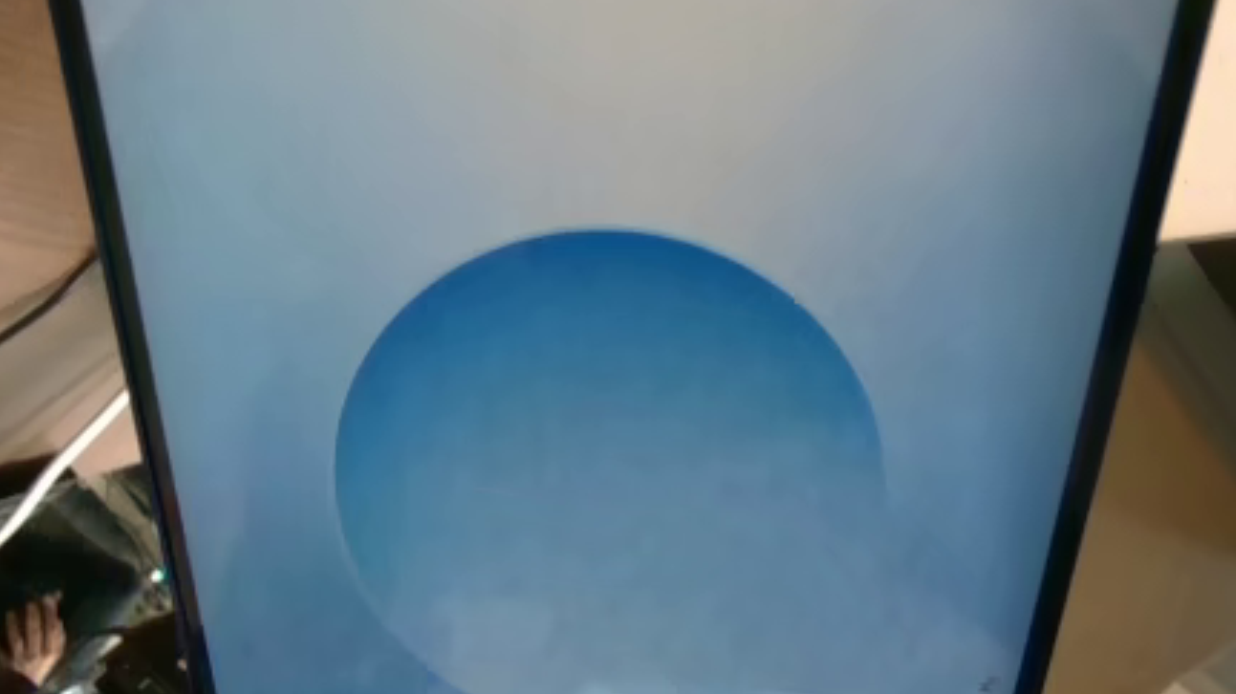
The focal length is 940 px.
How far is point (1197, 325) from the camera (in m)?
0.880
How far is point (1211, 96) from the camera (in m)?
0.565
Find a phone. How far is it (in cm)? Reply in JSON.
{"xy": [626, 233], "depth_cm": 6.8}
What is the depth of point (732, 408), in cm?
7.3
